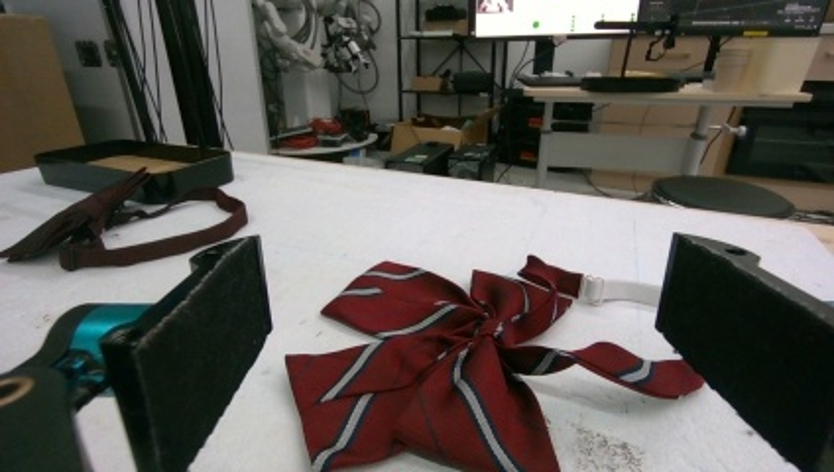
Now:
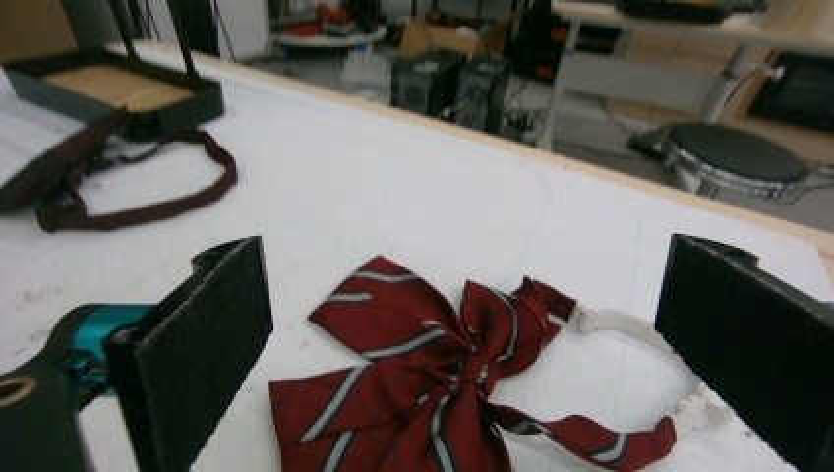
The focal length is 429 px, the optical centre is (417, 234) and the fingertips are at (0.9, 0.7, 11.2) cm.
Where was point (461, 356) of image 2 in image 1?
[475, 323]
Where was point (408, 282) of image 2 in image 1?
[416, 276]
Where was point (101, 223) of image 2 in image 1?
[119, 259]
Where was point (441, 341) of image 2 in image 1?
[454, 313]
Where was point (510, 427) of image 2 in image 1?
[533, 370]
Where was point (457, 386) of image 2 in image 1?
[474, 341]
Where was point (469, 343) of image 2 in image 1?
[482, 311]
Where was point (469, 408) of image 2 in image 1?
[489, 355]
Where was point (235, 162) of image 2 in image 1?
[244, 206]
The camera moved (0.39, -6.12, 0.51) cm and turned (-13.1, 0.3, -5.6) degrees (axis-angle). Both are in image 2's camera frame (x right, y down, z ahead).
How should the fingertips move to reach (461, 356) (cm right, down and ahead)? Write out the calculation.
Same point in image 1: (475, 323)
Lens distortion: small
Without the rotation = (475, 323) rotated by (13.1, -0.3, 5.6) degrees = (467, 229)
Parallax in y = 229 - 356 = -127 px
Pixels from centre = 229 - 234 = -5 px
Depth = (focal length × move down - pixels from centre × move ahead) / parallax = (429 × (-6.12) - (-5) × 0.51) / (-127) = (-2625.48 - (-2.55)) / (-127) = -2622.93 / (-127) = 20.7 cm
Right of the camera = (x - centre x) × depth / focal length = (461 - 417) × 20.7 / 429 = 2.1 cm
Down from the camera = (y - centre y) × depth / focal length = (356 - 234) × 20.7 / 429 = 5.9 cm
Offset = (right, down, depth) - fingertips = (2.1, 5.9, 20.7) - (0.9, 0.7, 11.2) = (1.2, 5.2, 9.5) cm
Between the fingers? no
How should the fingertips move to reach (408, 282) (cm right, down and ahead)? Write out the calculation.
Same point in image 1: (416, 276)
Lens distortion: small
Without the rotation = (416, 276) rotated by (13.1, -0.3, 5.6) degrees = (414, 177)
Parallax in y = 177 - 282 = -105 px
Pixels from centre = 177 - 234 = -57 px
Depth = (focal length × move down - pixels from centre × move ahead) / parallax = (429 × (-6.12) - (-57) × 0.51) / (-105) = (-2625.48 - (-29.07)) / (-105) = -2596.41 / (-105) = 24.7 cm
Right of the camera = (x - centre x) × depth / focal length = (408 - 417) × 24.7 / 429 = -0.5 cm
Down from the camera = (y - centre y) × depth / focal length = (282 - 234) × 24.7 / 429 = 2.8 cm
Offset = (right, down, depth) - fingertips = (-0.5, 2.8, 24.7) - (0.9, 0.7, 11.2) = (-1.4, 2.1, 13.5) cm
Between the fingers? no
